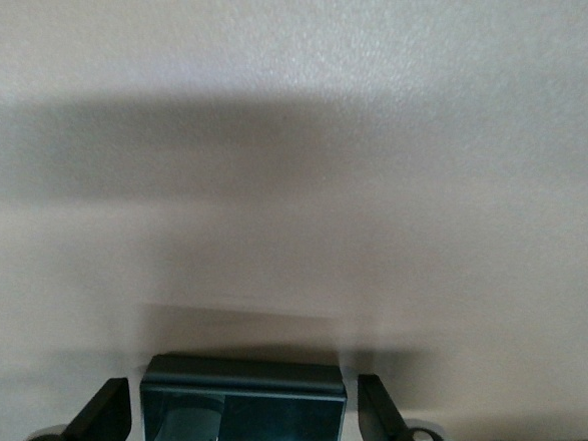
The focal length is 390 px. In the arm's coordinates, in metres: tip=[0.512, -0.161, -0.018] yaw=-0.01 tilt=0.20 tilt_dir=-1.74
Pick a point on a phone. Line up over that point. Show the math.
Phone: pixel (242, 422)
Where the gripper would land: (244, 383)
Error right in the picture: about 0.001 m
Error up in the picture: about 0.004 m
Picture right, in the arm's axes = (cos(yaw), sin(yaw)) = (cos(-0.01), sin(-0.01)) = (1.000, -0.010)
Picture up, in the arm's axes = (-sin(yaw), cos(yaw)) = (0.010, 1.000)
Move = error right * picture right + error up * picture up = 0.001 * (1.000, -0.010) + 0.004 * (0.010, 1.000) = (0.001, 0.004) m
Goal = tip + move = (0.512, -0.161) + (0.001, 0.004) = (0.513, -0.157) m
Distance to move = sqrt(0.001^2 + 0.004^2) = 0.004 m
Lined up already (within 0.02 m)? 0.004 < 0.02, so yes
